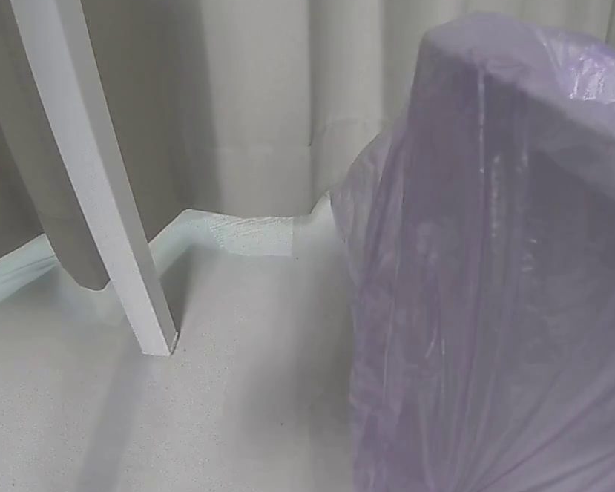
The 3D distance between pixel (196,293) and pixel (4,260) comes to 26 cm.
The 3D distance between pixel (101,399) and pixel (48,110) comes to 22 cm.
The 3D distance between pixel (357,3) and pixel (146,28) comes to 21 cm.
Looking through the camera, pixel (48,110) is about 17 cm away.
